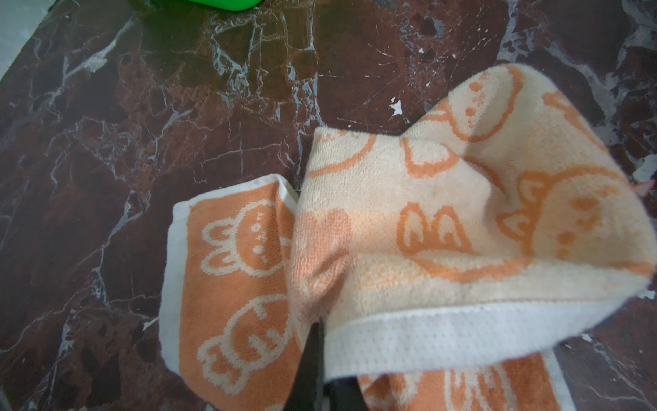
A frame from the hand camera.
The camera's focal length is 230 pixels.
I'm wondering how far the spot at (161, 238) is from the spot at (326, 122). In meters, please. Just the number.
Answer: 0.150
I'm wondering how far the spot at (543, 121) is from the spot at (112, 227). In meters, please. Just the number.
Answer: 0.291
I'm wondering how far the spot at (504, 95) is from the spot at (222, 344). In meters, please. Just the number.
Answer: 0.220
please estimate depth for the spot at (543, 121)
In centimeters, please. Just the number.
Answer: 11.7
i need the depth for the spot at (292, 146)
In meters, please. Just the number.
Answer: 0.178
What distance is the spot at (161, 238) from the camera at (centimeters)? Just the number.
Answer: 17.4
